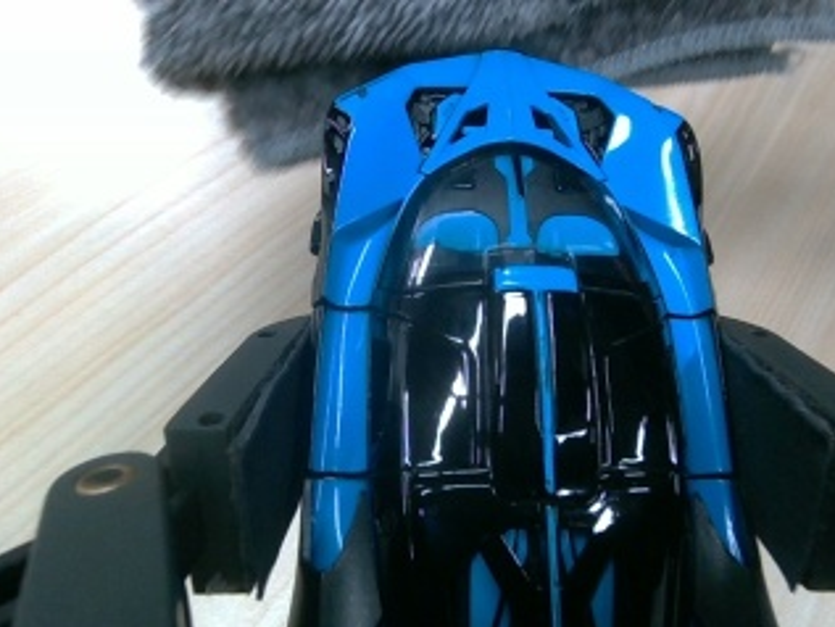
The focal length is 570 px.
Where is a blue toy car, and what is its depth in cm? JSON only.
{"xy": [522, 507], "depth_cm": 7.0}
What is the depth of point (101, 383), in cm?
18.0
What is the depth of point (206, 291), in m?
0.200
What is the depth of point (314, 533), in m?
0.070
